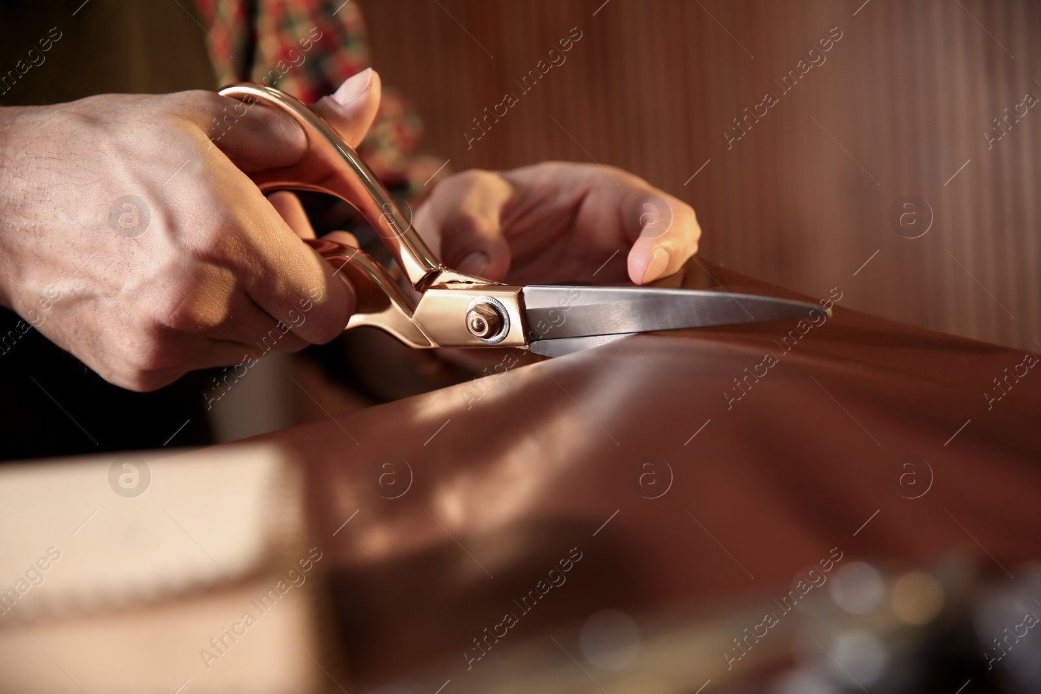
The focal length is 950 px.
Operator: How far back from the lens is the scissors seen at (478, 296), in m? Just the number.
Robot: 0.347
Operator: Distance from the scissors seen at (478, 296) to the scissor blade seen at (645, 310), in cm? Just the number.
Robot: 6.3
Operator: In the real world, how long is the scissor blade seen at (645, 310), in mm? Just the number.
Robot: 102
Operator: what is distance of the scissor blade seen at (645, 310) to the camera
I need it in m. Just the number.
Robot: 0.324
